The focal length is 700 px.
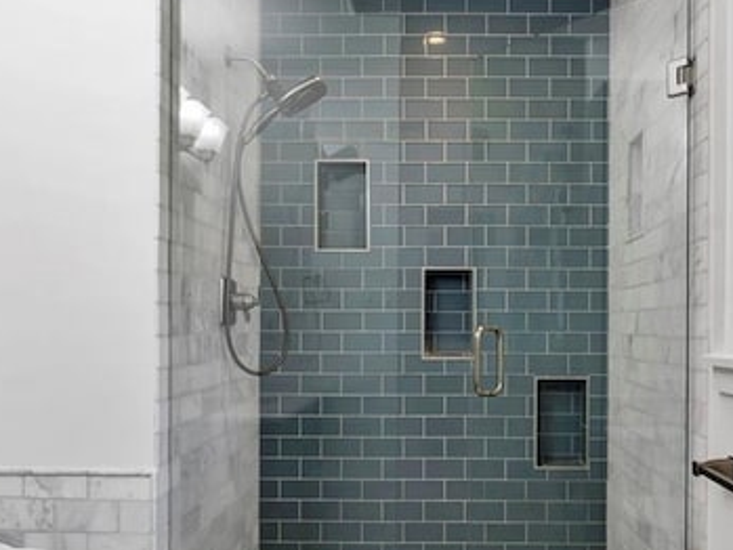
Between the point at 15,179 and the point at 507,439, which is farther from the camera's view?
the point at 507,439

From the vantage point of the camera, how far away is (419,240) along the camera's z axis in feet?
7.82

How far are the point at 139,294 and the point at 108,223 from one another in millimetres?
201

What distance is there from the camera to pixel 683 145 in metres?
1.85

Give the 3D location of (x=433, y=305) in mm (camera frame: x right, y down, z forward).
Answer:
(238, 108, 2399)

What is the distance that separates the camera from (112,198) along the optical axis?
6.23ft

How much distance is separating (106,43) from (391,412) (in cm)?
128

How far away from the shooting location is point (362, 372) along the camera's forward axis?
2075mm

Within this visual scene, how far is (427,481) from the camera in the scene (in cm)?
241

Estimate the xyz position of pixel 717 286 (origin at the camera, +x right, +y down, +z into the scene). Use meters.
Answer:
(0.87, 0.03, 1.64)

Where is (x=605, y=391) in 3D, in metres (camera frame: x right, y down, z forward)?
(0.82, 0.40, 2.27)

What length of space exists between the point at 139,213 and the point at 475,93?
121 centimetres

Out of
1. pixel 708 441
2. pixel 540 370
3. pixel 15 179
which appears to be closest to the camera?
pixel 708 441

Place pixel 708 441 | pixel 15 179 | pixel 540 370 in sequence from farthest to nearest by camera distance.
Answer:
pixel 540 370 → pixel 15 179 → pixel 708 441

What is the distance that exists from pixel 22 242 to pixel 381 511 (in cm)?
127

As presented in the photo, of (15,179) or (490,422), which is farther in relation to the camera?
(490,422)

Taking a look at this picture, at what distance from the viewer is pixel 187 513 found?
1958mm

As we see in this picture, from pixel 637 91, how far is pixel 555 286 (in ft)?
2.23

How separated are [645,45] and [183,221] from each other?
4.68ft

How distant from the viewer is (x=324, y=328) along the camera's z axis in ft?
6.65

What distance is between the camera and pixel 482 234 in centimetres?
245

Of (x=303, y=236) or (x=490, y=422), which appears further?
(x=490, y=422)

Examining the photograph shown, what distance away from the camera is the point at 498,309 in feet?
7.89
